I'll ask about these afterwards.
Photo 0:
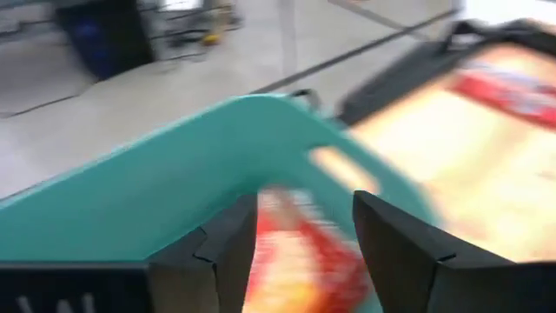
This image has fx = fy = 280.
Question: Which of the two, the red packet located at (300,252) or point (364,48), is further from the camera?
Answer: point (364,48)

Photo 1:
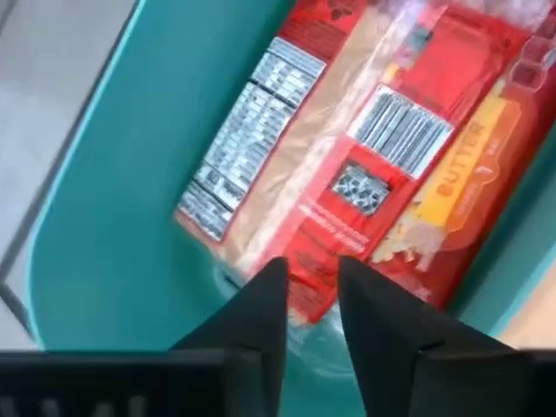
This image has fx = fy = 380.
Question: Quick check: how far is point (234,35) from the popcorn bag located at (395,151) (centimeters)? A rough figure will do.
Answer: 10

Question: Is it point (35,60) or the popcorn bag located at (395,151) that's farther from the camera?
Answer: point (35,60)

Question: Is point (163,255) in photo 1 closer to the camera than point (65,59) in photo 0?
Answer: Yes

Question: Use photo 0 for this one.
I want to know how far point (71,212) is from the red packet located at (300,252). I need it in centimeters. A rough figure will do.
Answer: 18

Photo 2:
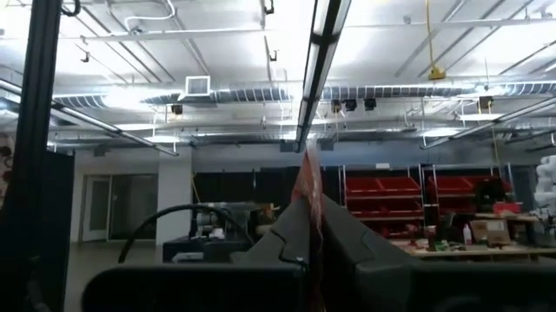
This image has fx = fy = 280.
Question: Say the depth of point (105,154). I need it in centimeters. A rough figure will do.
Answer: 483

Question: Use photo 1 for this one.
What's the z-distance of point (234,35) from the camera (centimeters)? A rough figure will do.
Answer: 20

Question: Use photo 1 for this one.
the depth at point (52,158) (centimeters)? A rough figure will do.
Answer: 159

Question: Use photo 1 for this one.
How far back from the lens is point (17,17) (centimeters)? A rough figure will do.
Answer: 176

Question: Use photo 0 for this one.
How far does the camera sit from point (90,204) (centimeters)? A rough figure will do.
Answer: 19

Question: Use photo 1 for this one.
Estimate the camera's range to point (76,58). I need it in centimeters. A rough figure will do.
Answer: 159

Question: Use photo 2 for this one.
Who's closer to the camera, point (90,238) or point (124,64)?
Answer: point (124,64)

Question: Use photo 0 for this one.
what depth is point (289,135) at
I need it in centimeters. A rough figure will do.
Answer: 25

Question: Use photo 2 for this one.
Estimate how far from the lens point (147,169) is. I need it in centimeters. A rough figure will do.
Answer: 481

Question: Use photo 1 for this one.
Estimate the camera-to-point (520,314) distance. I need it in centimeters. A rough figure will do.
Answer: 20

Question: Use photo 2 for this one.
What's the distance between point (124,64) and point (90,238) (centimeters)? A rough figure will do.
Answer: 297

